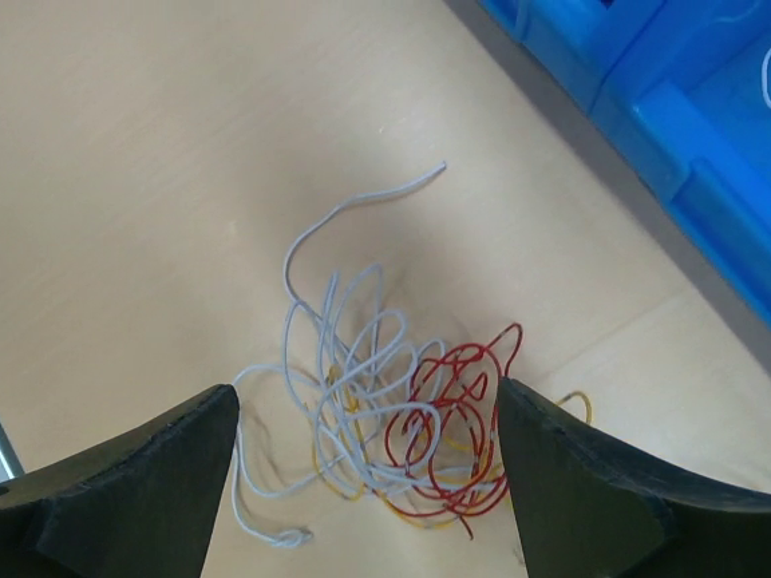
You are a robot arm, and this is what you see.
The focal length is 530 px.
Prompt: What advance is still needed to bring the fingertips level with the blue bin at (673, 94)? Measure in cm. Roughly is fine.
Response: 8

Prompt: Which way is the blue bin at (673, 94) from the fingertips, left or right, and how far? Measure in cm. Roughly is fine.
Response: right: 10

